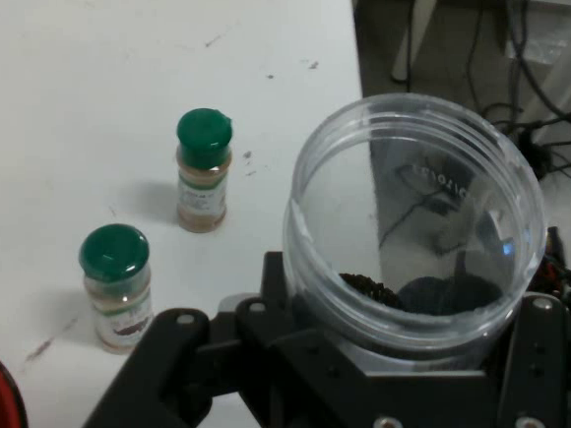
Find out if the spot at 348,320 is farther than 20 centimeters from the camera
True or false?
False.
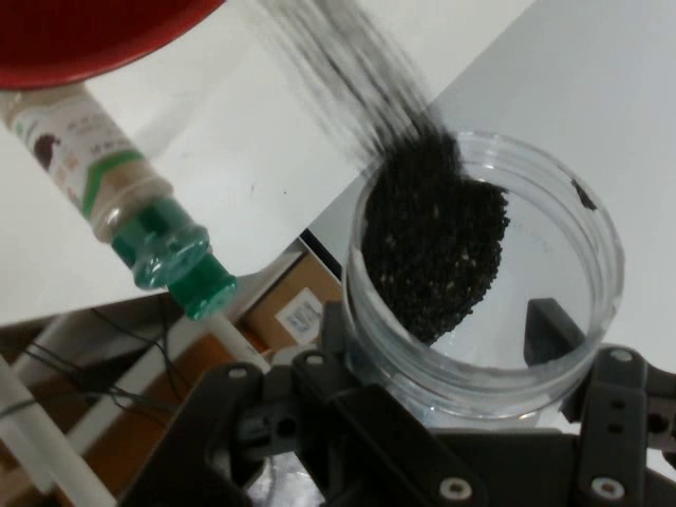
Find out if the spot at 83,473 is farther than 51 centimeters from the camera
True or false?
True.
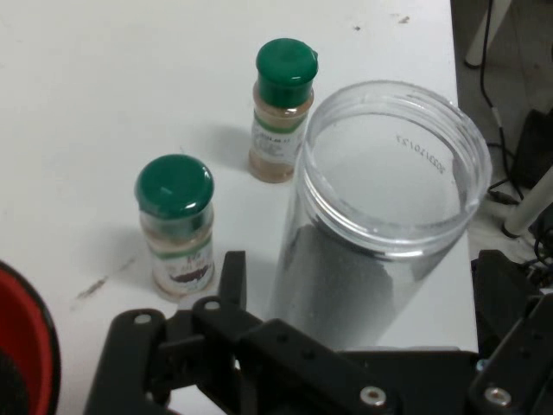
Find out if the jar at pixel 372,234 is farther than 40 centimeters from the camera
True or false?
False.
